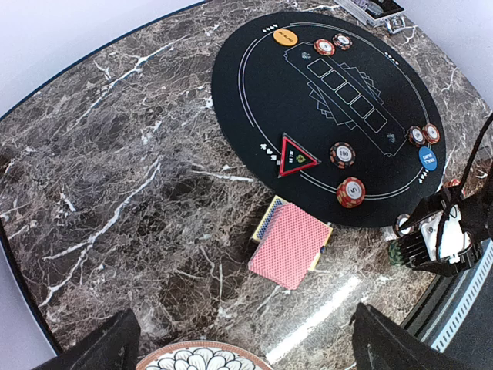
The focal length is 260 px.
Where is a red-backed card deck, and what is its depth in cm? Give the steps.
Pixel: (290, 244)
Edge pixels: (273, 281), (307, 214)
Size in pixels = sqrt((307 - 273)^2 + (281 - 214)^2) = 75 px
Actual size: about 9.1 cm
Depth = focal length * actual size / size in pixels = 260 * 9.1 / 75 = 31.5 cm
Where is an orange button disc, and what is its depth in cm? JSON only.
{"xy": [286, 35], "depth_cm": 46.1}
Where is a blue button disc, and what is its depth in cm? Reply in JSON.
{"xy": [428, 158], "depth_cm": 40.7}
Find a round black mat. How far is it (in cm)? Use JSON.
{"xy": [254, 85], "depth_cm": 41.5}
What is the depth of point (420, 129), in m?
0.431
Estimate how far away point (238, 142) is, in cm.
37.9
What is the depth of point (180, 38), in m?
0.439
